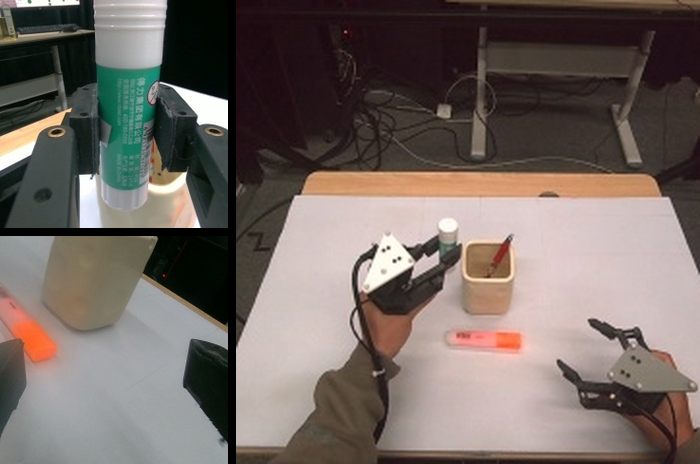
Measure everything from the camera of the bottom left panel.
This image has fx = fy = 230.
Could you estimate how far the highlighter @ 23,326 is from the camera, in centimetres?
19.3 centimetres

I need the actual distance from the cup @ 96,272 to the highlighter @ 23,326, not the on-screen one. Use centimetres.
8.0 centimetres

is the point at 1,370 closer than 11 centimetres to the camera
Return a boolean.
true

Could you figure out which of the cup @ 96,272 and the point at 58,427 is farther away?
the cup @ 96,272

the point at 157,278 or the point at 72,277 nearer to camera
the point at 72,277

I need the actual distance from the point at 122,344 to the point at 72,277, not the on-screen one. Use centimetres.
9.4 centimetres

